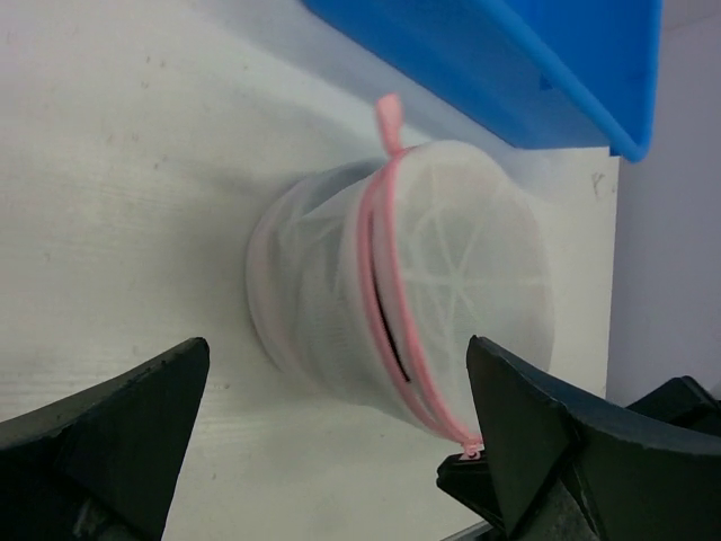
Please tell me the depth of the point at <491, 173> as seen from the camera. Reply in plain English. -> The distance between the lens and the point at <491, 173> is 25 centimetres.
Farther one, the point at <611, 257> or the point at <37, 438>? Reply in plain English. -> Of the point at <611, 257> and the point at <37, 438>, the more remote from the camera is the point at <611, 257>.
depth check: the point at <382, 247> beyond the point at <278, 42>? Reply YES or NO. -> NO.
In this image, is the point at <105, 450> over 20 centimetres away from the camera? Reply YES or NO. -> NO.
